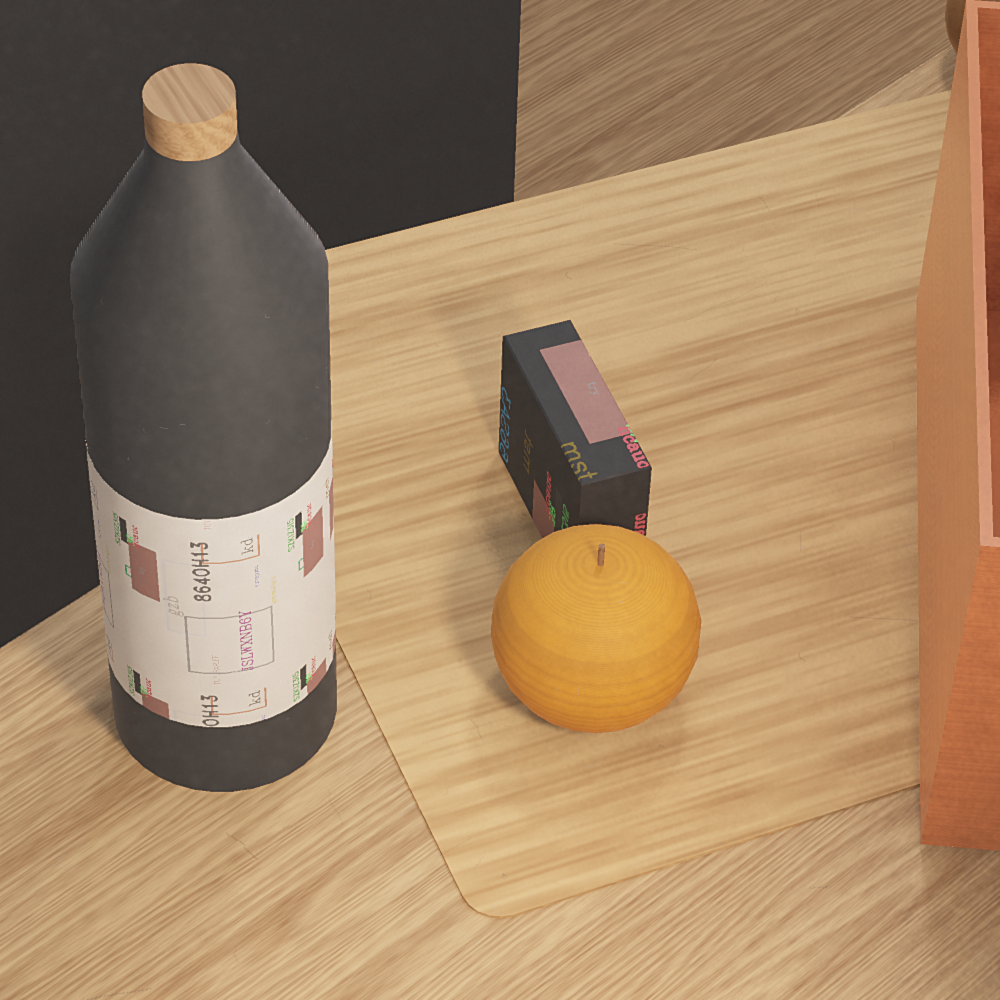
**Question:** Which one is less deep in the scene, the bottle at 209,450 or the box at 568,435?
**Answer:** The bottle

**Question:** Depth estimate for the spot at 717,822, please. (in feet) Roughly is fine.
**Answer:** About 4 feet

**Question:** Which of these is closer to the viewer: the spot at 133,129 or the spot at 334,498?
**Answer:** The spot at 334,498

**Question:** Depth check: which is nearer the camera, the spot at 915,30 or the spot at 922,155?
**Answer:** The spot at 922,155

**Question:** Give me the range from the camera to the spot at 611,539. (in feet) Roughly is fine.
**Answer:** About 4 feet

